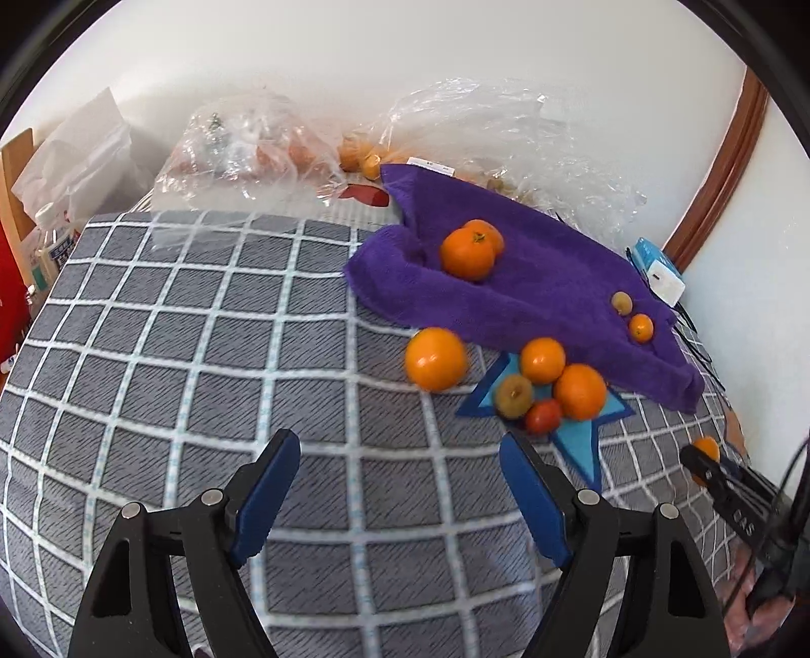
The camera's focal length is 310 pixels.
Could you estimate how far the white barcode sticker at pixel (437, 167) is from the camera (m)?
About 0.324 metres.

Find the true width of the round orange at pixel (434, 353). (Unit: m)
My estimate is 0.033 metres.

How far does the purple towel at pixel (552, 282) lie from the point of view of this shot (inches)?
The purple towel at pixel (552, 282) sits about 11.1 inches away.

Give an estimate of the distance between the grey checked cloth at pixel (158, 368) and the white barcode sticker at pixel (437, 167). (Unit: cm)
Estimated: 34.6 centimetres.

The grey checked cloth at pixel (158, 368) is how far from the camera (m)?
About 0.129 metres from the camera.

